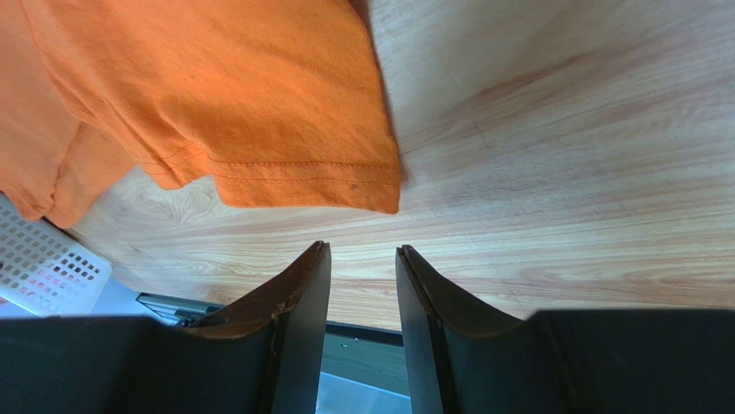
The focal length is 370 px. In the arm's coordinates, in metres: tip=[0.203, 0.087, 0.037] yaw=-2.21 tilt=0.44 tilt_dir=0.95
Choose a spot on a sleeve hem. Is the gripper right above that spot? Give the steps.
Sleeve hem: pixel (302, 186)
Where the gripper would land: (380, 214)
Error right in the image ≈ -0.035 m
Error up in the image ≈ 0.008 m
Image right, in the arm's axes = (cos(yaw), sin(yaw)) = (cos(-2.21), sin(-2.21)) = (-0.597, -0.803)
Image up, in the arm's axes = (-sin(yaw), cos(yaw)) = (0.803, -0.597)
Move = error right × image right + error up × image up = -0.035 × (-0.597, -0.803) + 0.008 × (0.803, -0.597) = (0.027, 0.023) m
New position = tip + move = (0.203, 0.087) + (0.027, 0.023) = (0.230, 0.110) m
Length of the move = √(0.027² + 0.023²) = 0.035 m
Lined up (within 0.02 m)? 0.035 ≥ 0.02, so no
